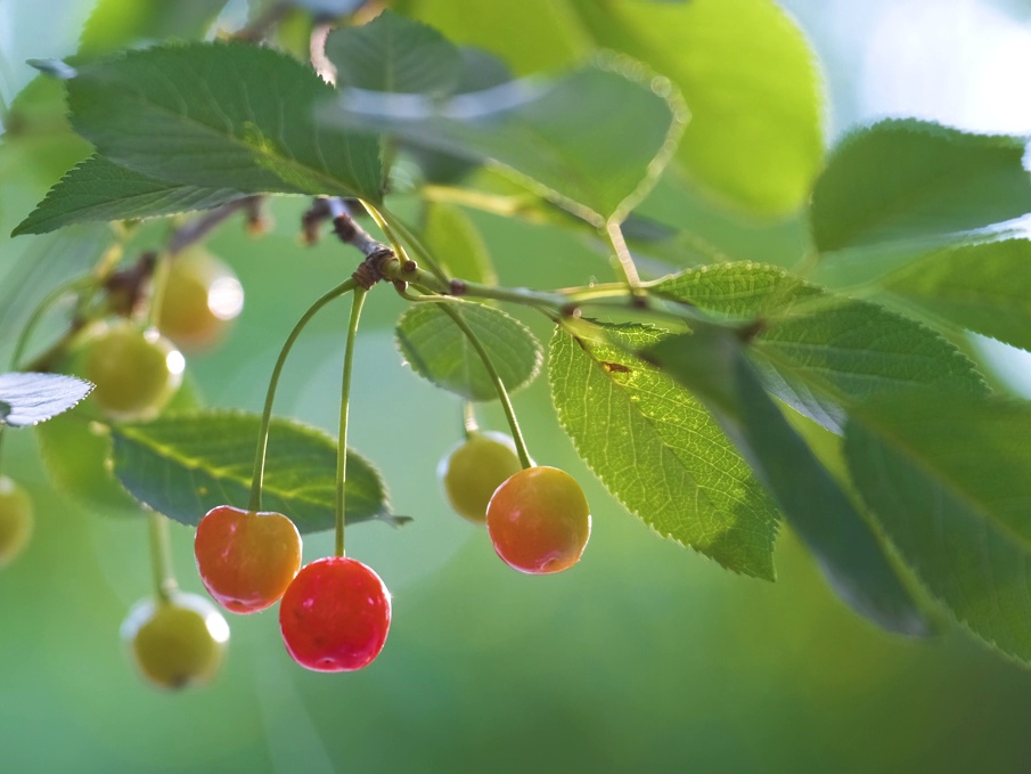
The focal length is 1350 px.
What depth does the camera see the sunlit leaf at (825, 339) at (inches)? 8 inches
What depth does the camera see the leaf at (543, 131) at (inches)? 7 inches
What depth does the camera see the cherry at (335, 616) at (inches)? 9 inches
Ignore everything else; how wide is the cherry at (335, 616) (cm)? 2 centimeters
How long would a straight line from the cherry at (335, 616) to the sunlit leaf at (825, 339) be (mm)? 88 millimeters
